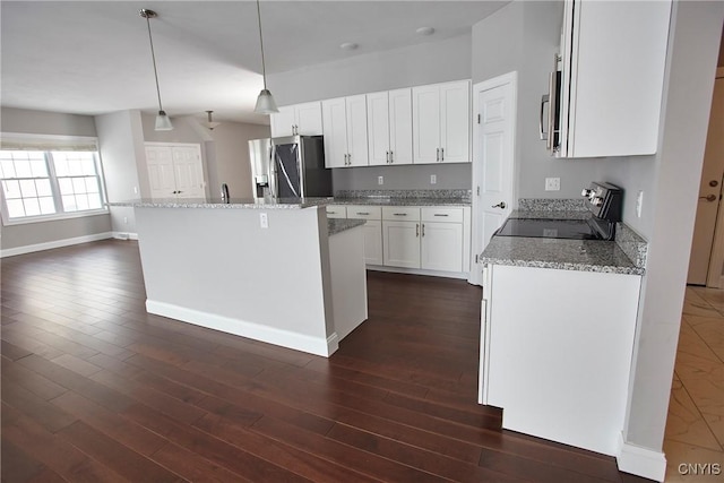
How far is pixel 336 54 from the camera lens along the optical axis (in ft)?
14.6

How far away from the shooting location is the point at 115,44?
373 centimetres

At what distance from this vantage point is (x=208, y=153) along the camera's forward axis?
353 inches

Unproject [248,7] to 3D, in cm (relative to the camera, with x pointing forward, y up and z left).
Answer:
(307, 194, 94)

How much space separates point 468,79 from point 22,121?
7.60m

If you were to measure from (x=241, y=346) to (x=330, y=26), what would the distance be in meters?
3.04

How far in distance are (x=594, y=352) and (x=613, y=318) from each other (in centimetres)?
17

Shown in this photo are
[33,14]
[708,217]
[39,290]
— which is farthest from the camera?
[39,290]

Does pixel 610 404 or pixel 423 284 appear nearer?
pixel 610 404

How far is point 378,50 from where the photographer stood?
4371 millimetres

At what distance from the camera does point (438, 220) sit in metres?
4.14

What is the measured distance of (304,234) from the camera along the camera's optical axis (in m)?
2.51

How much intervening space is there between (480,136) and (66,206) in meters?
7.94

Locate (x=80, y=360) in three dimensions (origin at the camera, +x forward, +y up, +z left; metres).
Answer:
(2.76, -0.88, 2.09)

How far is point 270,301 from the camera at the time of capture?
110 inches

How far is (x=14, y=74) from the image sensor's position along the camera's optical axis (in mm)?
4543

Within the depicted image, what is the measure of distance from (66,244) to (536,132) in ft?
28.1

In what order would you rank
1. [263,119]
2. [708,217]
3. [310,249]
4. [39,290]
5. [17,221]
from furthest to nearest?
[263,119] > [17,221] > [39,290] > [708,217] > [310,249]

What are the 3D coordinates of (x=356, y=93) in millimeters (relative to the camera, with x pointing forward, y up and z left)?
(4688, 1876, 64)

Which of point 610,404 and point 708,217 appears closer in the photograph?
point 610,404

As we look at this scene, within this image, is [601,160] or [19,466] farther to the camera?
[601,160]

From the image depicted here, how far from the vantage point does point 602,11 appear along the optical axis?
138 cm

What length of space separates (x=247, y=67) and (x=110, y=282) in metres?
3.29
